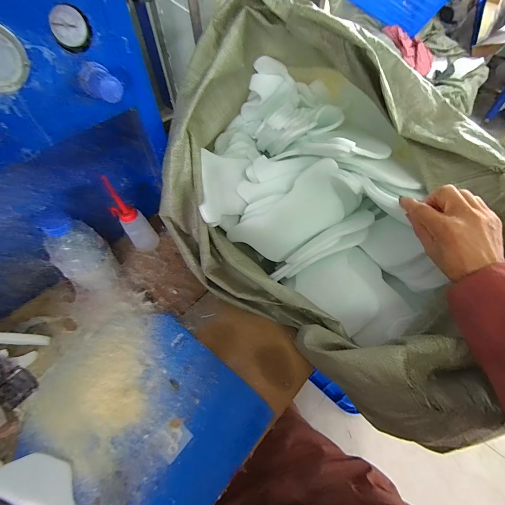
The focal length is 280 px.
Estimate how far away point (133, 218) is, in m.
0.52
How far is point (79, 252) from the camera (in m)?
0.46
